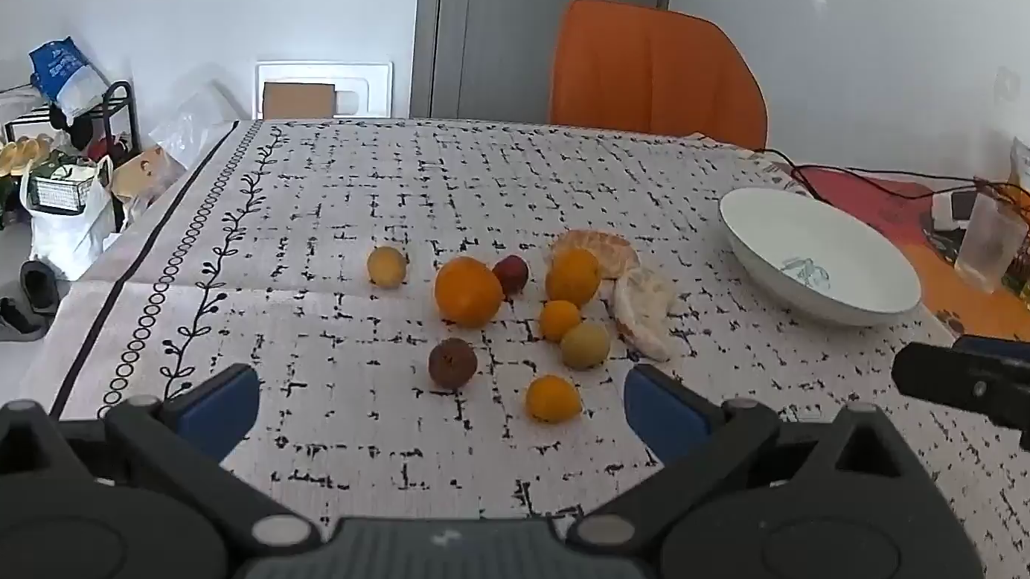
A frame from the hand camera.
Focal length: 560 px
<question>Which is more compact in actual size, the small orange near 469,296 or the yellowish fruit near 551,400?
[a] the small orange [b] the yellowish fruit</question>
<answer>b</answer>
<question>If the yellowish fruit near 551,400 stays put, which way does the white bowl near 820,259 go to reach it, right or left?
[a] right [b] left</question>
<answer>b</answer>
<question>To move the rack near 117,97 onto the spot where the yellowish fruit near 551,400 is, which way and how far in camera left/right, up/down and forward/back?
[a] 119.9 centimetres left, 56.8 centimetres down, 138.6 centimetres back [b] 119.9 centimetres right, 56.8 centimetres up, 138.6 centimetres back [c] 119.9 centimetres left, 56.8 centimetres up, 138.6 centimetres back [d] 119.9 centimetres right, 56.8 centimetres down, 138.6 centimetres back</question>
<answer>d</answer>
